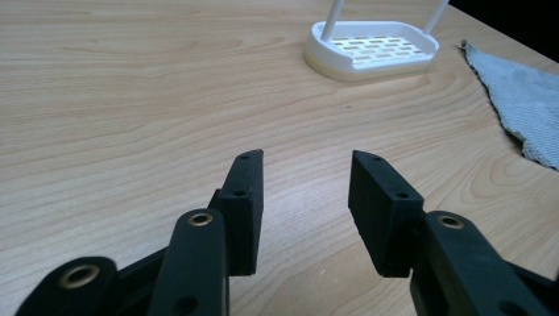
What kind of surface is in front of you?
A light wood-grain tabletop
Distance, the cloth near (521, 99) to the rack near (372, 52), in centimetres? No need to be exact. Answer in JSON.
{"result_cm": 19}
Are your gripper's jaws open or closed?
Open
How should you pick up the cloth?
Pinch a bit of the fabric between your jaws and lift it gently so that it doesn't slip out.
